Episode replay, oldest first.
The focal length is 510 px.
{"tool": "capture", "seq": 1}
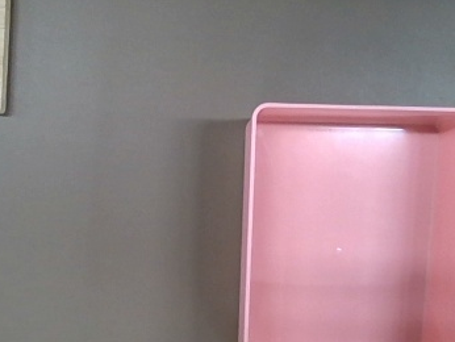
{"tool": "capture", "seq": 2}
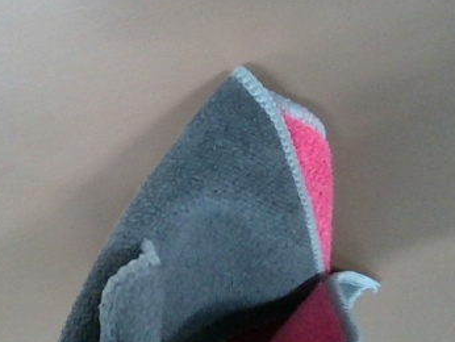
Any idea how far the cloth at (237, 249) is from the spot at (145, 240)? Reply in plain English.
The straight-line distance between the cloth at (237, 249) and the spot at (145, 240) is 4.5 centimetres.
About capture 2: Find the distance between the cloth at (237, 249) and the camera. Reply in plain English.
The cloth at (237, 249) has a depth from the camera of 18.8 centimetres.
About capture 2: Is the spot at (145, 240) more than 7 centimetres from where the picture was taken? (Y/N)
Y
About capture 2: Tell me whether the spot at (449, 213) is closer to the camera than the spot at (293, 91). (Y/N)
N
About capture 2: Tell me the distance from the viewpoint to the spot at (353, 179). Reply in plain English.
Looking through the camera, the spot at (353, 179) is about 21.9 centimetres away.
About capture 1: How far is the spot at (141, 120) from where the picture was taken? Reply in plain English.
The camera sees the spot at (141, 120) at a depth of 57.6 centimetres.
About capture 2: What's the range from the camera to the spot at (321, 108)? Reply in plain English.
The distance between the lens and the spot at (321, 108) is 20.5 centimetres.
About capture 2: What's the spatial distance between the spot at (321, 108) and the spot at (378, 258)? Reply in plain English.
The spot at (321, 108) and the spot at (378, 258) sit about 7.9 centimetres from each other.
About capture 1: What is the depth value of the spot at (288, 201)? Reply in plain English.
From the lens, the spot at (288, 201) is about 60.2 centimetres away.
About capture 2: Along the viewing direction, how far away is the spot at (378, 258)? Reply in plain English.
Measured from the camera, the spot at (378, 258) is 23.8 centimetres away.
